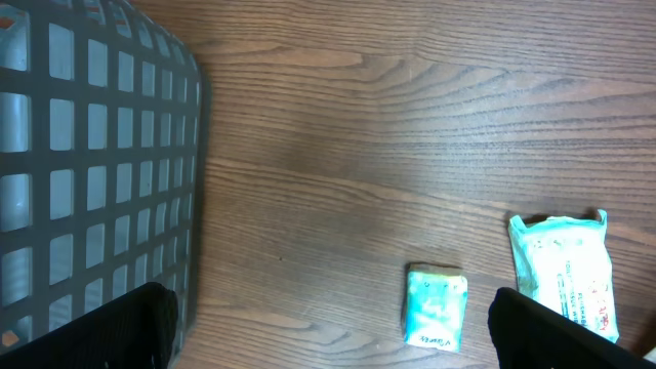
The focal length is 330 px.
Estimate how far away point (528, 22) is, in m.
0.290
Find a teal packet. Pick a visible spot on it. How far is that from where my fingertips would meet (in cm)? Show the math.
Where the fingertips would meet: at (325, 303), depth ~ 9.5 cm
Teal packet: at (436, 298), depth ~ 30.5 cm
Ahead = object depth - fingertip depth = 30.5 - 9.5 = 21.0 cm
Right of the fingertips ~ 9.9 cm
Down from the fingertips ~ 7.1 cm
Straight-line distance = sqrt(ahead**2 + right**2 + down**2) = sqrt(21.0**2 + 9.9**2 + 7.1**2) = 24.3 cm
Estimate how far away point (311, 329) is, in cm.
36.3
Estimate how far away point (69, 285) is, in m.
0.186
